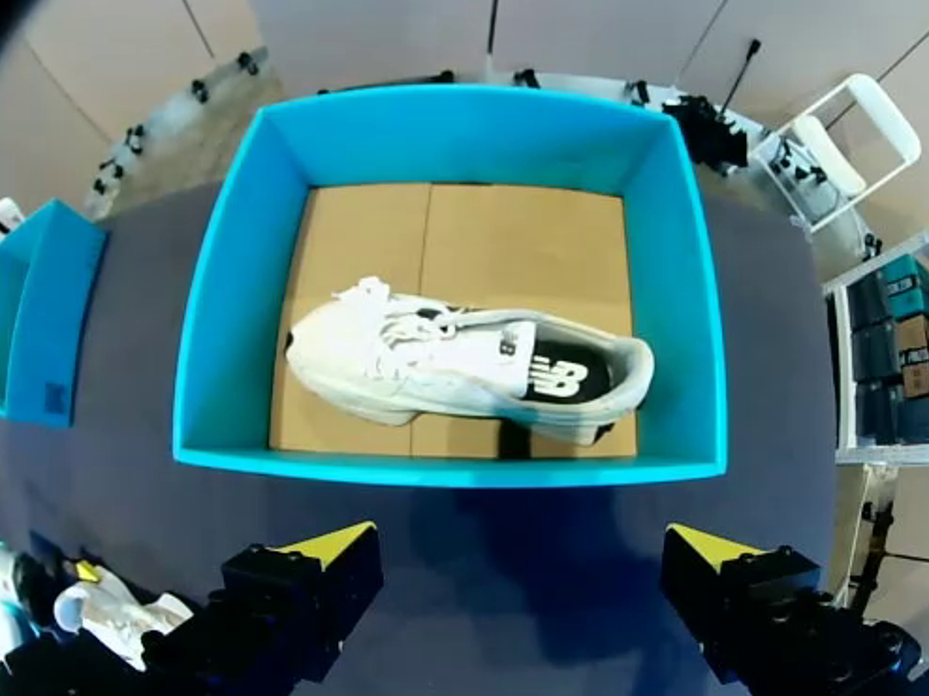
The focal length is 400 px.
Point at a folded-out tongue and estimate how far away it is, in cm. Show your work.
Pixel: (493, 352)
Opposite edges: (440, 346), (529, 360)
Size in the image = √((529 - 440)² + (360 - 346)²) = 90 px
Physical size ≈ 6.2 cm
Depth = focal length × physical size / size in the image = 400 × 6.2 / 90 = 27.6 cm
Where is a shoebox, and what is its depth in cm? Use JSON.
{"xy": [431, 142], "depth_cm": 31.2}
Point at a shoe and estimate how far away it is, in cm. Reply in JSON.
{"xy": [386, 356], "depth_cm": 26.5}
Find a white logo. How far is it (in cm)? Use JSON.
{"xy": [561, 377], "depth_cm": 32.1}
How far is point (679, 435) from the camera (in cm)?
29.0
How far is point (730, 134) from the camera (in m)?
1.280
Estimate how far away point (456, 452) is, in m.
0.345
